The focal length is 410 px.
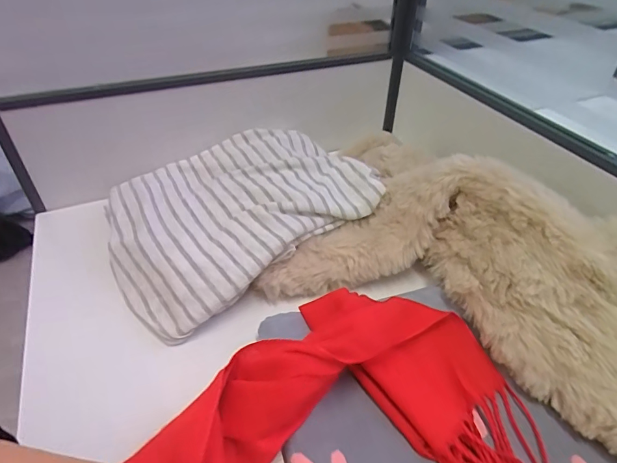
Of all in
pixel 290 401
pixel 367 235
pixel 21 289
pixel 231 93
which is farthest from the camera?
pixel 21 289

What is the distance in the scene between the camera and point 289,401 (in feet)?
0.916

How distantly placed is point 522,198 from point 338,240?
174 mm

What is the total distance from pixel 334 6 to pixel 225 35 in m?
0.151

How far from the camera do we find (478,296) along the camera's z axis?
0.368m

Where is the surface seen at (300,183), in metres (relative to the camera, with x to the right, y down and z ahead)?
(-0.009, -0.054, 0.467)

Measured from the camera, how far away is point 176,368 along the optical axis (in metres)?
0.545

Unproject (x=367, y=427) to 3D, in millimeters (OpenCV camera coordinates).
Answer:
(44, 147, 311)

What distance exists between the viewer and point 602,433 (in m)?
0.287

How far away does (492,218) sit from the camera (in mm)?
383

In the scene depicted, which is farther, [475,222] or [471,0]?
[471,0]

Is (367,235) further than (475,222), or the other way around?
(367,235)

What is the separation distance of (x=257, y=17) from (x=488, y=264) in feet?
1.259

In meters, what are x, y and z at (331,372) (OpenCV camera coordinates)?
(0.017, 0.100, 0.294)

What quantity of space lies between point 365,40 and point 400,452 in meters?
0.491

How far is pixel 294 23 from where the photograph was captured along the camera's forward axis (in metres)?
0.519

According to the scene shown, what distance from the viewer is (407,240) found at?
1.349 ft

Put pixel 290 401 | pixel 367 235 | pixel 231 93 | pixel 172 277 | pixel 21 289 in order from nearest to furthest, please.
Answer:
pixel 290 401 → pixel 172 277 → pixel 367 235 → pixel 231 93 → pixel 21 289

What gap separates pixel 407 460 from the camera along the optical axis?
0.294 meters

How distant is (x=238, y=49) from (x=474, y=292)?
0.466 metres

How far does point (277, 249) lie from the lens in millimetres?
397

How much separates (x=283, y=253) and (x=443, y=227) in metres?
0.160

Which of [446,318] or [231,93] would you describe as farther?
[231,93]
